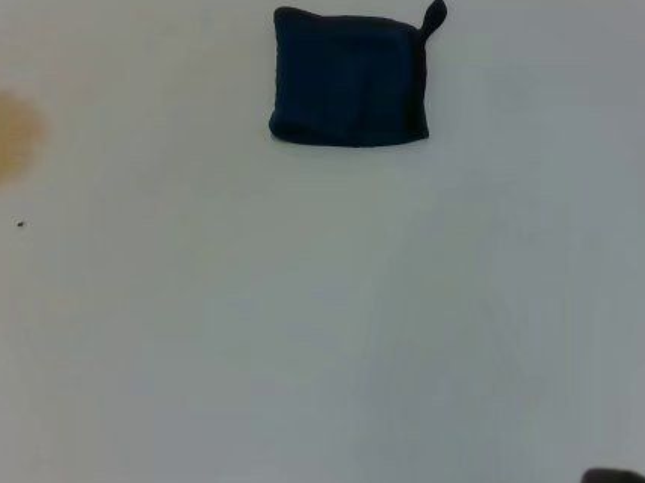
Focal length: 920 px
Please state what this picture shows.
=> The picture shows a dark blue, roughly square cloth item with a small loop at one corner, lying on a pale surface.
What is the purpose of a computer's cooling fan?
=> It moves air to carry heat away from the computer's components.
For this image, is the point at (x=231, y=98) less than 31 centimeters away from the camera? Reply YES or NO.
=> NO.
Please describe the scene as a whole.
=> A pale, mostly bare surface fills the view, with a dark blue cloth item lying near the top. A blurred tan patch and a small dark speck appear on the left. Part of a dark object is visible in the lower right corner.
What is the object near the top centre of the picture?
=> A dark blue square cloth item with a loop
